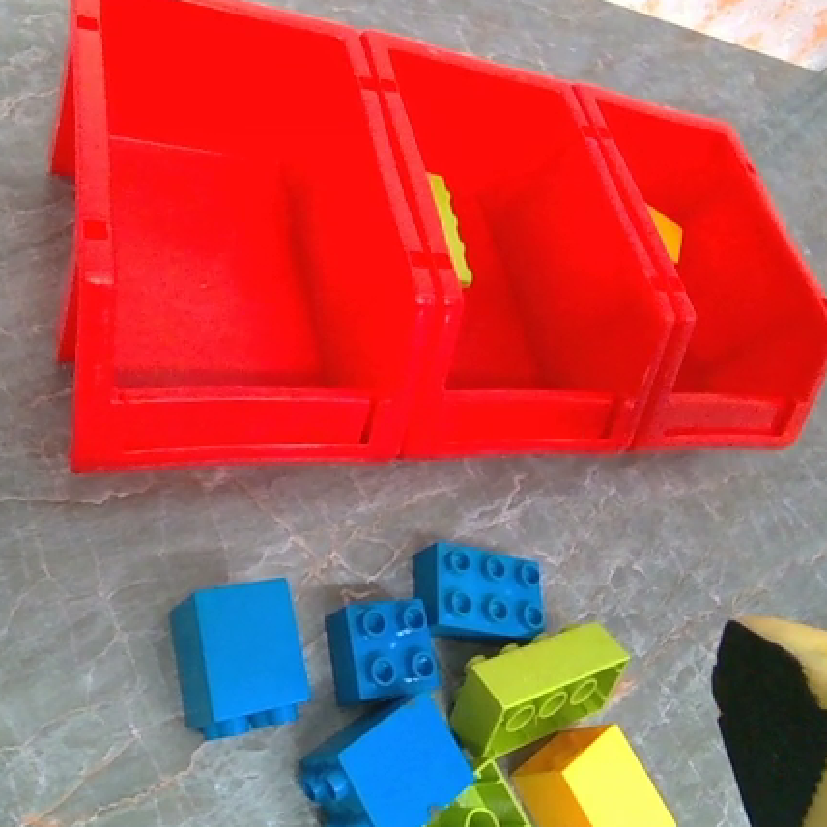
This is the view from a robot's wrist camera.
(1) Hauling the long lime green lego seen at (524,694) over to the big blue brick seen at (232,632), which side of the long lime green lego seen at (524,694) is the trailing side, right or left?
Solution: Right.
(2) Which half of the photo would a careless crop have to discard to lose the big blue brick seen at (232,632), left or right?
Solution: Left.
